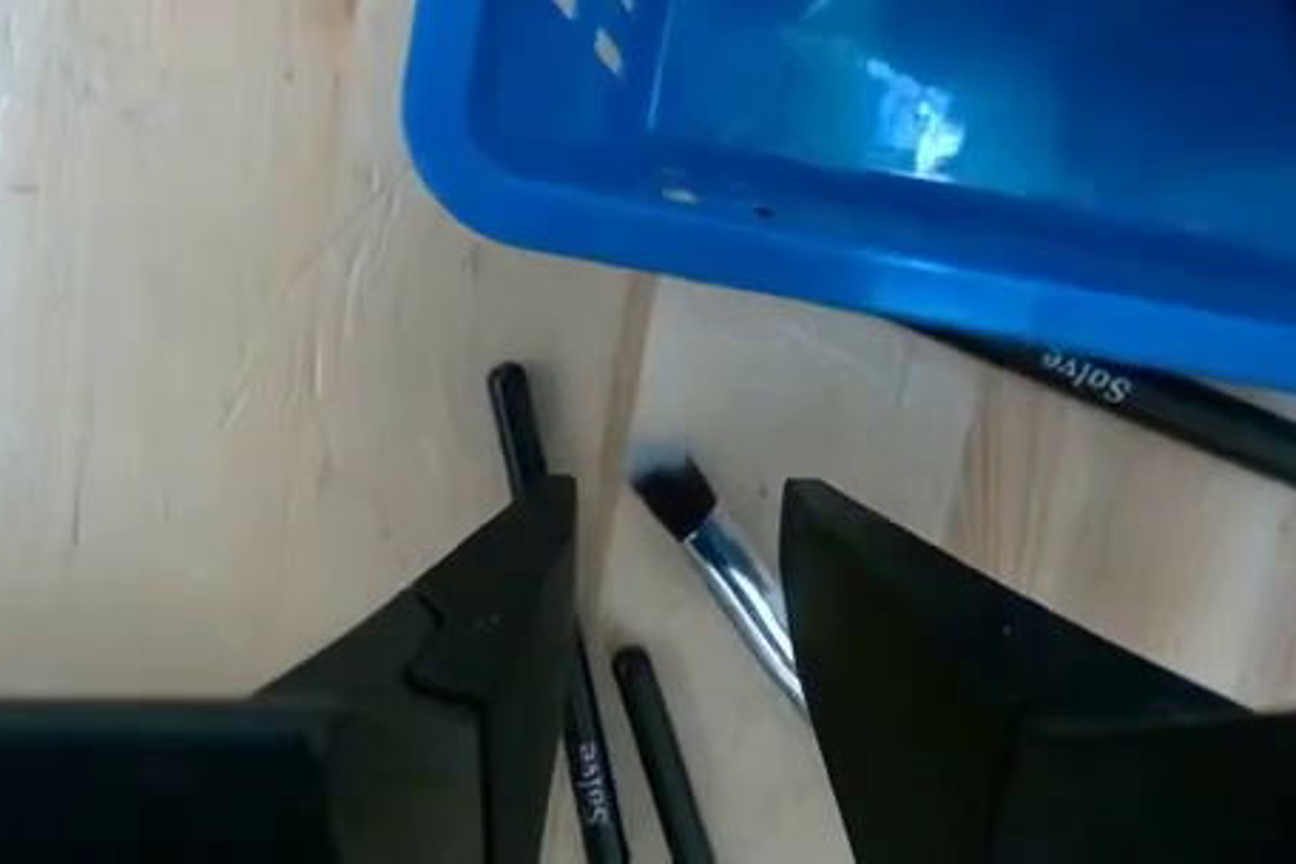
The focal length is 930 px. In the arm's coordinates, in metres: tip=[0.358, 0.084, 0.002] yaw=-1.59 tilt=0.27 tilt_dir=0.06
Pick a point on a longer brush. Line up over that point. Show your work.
Longer brush: pixel (1223, 422)
Where the gripper would land: (678, 493)
Offset right in the image ≈ 0.068 m
Offset up in the image ≈ 0.010 m
Image right, in the arm's axes = (cos(yaw), sin(yaw)) = (cos(-1.59), sin(-1.59)) = (-0.019, -1.000)
Image up, in the arm's axes = (-sin(yaw), cos(yaw)) = (1.000, -0.019)
Move = offset right × image right + offset up × image up = 0.068 × (-0.019, -1.000) + 0.010 × (1.000, -0.019) = (0.009, -0.068) m
Target = tip + move = (0.358, 0.084) + (0.009, -0.068) = (0.367, 0.016) m
Distance to move = √(0.009² + (-0.068)²) = 0.069 m
Already lined up (within 0.02 m)? 0.069 ≥ 0.02, so no
